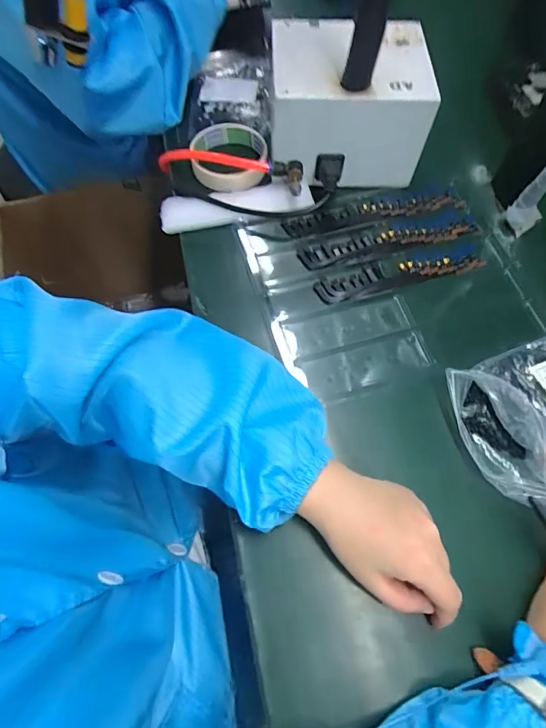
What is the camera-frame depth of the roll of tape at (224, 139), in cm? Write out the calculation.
Opposite edges: (189, 147), (267, 147)
Real size across the view ≈ 8.9 cm
Size in the image = 267 - 189 = 78 px
Focal length ≈ 430 px
Distance from the camera = focal length · real size / size in the image = 430 · 8.9 / 78 = 49.1 cm
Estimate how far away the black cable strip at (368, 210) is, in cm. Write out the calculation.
Opposite edges: (282, 229), (450, 193)
Real size across the view ≈ 18.8 cm
Size in the image = √((450 - 282)² + (229 - 193)²) = 172 px
Distance from the camera = focal length · real size / size in the image = 430 · 18.8 / 172 = 47.0 cm
